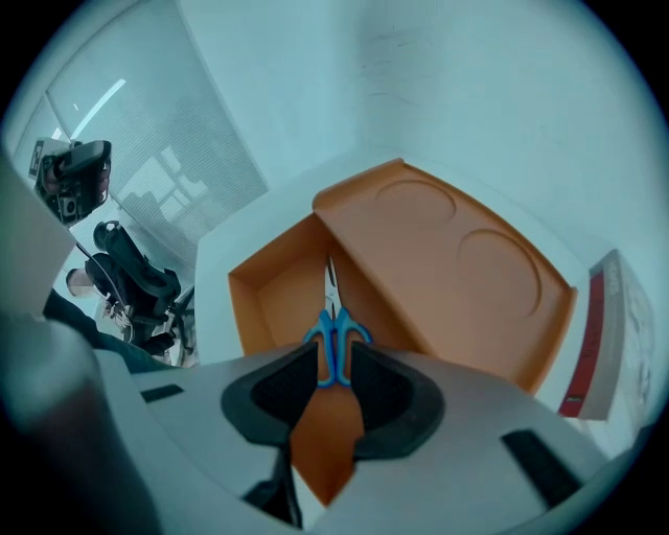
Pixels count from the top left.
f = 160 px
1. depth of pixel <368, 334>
It's roughly 5.8 in from the lens.
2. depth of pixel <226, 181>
It's roughly 38.8 in from the lens.
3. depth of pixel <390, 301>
It's roughly 4.1 in from the lens.
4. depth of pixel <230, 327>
It's roughly 7.4 in from the lens.
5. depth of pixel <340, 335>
It's roughly 5.9 in from the lens.
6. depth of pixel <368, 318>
It's roughly 6.2 in from the lens.
